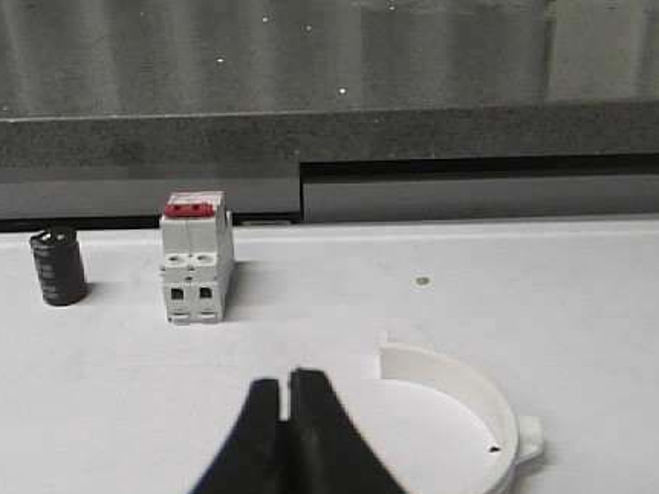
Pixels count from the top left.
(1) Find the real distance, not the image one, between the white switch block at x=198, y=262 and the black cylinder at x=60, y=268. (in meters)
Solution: It comes to 0.098 m.
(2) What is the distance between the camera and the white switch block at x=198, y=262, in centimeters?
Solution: The depth is 45.9 cm.
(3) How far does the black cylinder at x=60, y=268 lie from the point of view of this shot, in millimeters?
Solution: I'd say 484 mm.
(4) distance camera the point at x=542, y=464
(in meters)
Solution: Estimated at 0.366 m.
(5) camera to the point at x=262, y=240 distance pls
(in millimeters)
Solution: 573 mm from the camera.
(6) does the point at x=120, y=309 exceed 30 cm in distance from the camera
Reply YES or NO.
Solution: YES
